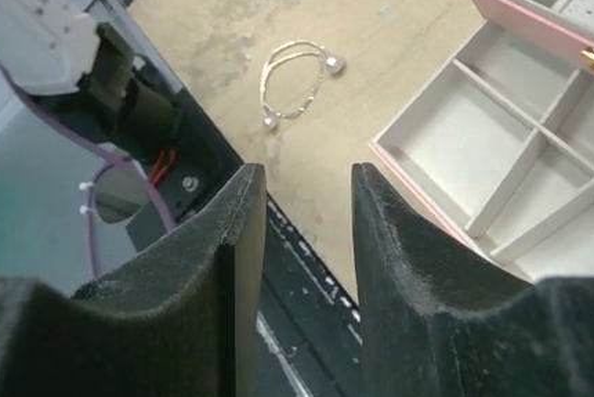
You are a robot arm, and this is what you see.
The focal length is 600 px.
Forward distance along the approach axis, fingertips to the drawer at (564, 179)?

11.6 cm ahead.

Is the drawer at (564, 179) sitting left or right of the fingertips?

It's right for the drawer at (564, 179).

